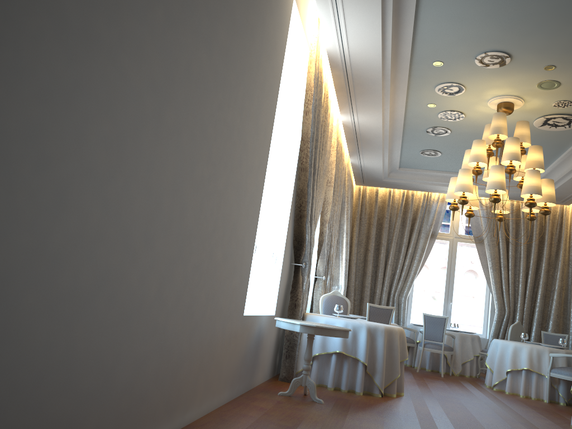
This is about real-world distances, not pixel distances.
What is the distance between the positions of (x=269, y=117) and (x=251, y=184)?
30.1 inches

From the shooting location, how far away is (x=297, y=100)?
6398 millimetres

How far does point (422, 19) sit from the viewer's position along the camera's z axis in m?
5.66

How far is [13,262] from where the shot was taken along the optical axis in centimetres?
171

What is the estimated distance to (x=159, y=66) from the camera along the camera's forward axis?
2.56m

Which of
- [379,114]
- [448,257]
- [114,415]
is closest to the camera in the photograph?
[114,415]

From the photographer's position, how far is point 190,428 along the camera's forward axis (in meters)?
3.43

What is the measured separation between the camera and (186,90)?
2895 mm

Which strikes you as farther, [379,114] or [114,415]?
[379,114]

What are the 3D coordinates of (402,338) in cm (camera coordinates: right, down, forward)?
(150, 159, 637)

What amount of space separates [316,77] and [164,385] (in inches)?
174

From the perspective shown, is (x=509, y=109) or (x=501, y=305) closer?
(x=509, y=109)

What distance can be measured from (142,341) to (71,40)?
5.20 feet

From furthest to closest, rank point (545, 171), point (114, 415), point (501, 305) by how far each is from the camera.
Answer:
1. point (501, 305)
2. point (545, 171)
3. point (114, 415)

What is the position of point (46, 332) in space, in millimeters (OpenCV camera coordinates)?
(-928, 458, 1921)

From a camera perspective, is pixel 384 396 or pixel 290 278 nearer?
pixel 384 396

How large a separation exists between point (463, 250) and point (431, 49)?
13.4 m

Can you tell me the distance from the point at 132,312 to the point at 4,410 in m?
0.86

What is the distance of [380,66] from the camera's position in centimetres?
634

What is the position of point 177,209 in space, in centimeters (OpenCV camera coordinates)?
(-65, -3, 295)

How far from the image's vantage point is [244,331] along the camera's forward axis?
4699 millimetres

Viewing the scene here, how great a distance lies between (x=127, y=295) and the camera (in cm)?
249

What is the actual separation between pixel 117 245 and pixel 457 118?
7096 millimetres
